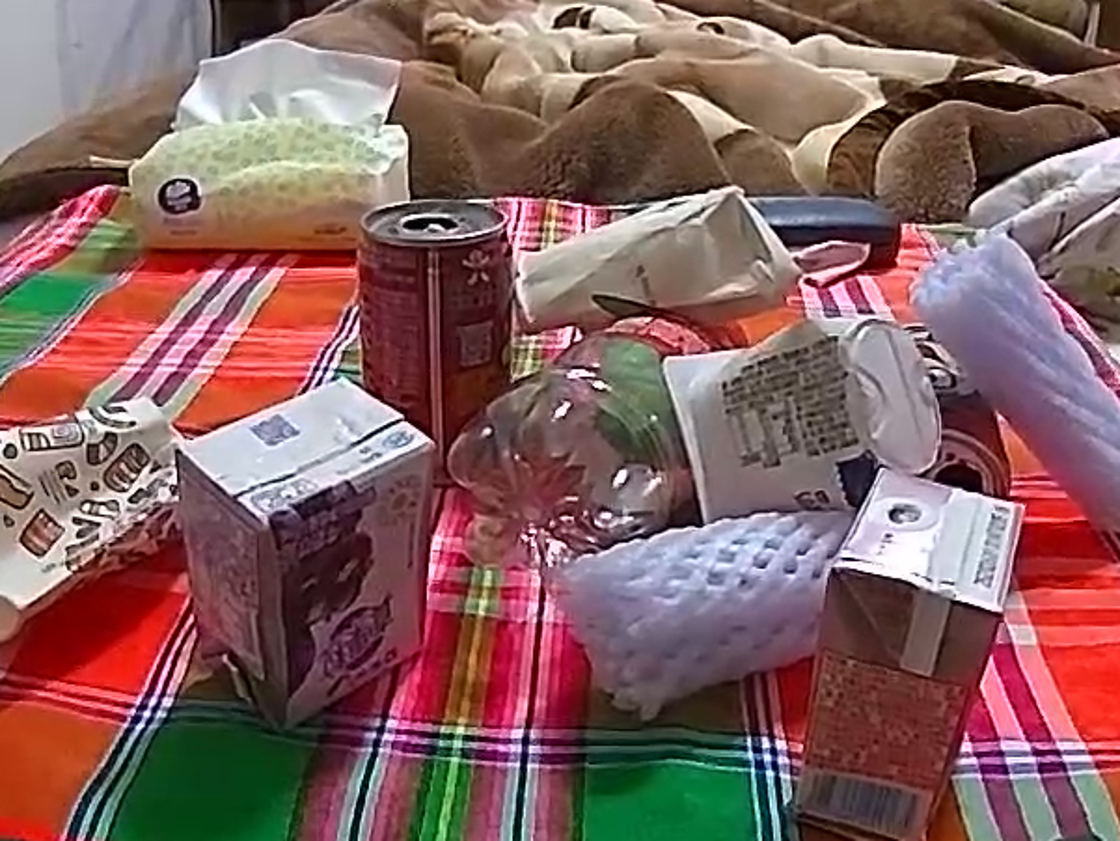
Prompt: Cropping steadily from the left border, which object starts losing pixels first: the patterned paper cup or the crushed plastic bottle located at <565, 467>?
Response: the patterned paper cup

Prompt: Which way would a fan aimed from the patterned paper cup at the crushed plastic bottle located at <565, 467> push the air, left or right as seen by the camera?
Response: right

Prompt: Suppose the crushed plastic bottle located at <565, 467> and the tissue pack were aligned directly in front of the lens, one behind the other. Which would hide the other, the crushed plastic bottle located at <565, 467> or the tissue pack?
Response: the crushed plastic bottle

Prompt: Suppose someone insists the crushed plastic bottle located at <565, 467> is not farther from the camera than the tissue pack. Are they wrong or right?
Response: right

Prompt: If I put my fingers on the right side of the foam roll, from the camera's view, are they between the foam roll and the tissue pack?
Response: no

Prompt: With the camera turning leftward, would whatever is at the centre of the current view leave the shot later or earlier than the tissue pack?
Response: earlier

